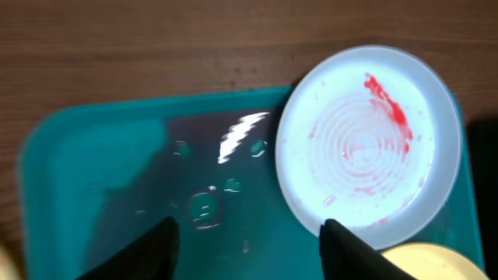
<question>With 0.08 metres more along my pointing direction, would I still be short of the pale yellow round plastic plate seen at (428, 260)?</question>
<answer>yes</answer>
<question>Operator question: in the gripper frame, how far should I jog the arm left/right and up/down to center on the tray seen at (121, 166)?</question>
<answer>left by 113 millimetres / down by 46 millimetres</answer>
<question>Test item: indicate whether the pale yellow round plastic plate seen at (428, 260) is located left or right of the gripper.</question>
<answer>right</answer>
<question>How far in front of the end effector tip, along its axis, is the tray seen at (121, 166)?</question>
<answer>118 millimetres</answer>
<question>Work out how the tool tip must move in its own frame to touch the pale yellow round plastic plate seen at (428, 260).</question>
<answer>right by 182 millimetres / down by 150 millimetres / forward by 105 millimetres</answer>
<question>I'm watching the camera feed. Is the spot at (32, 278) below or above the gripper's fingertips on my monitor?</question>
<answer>below</answer>
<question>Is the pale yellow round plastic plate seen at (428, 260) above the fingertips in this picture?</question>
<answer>no</answer>
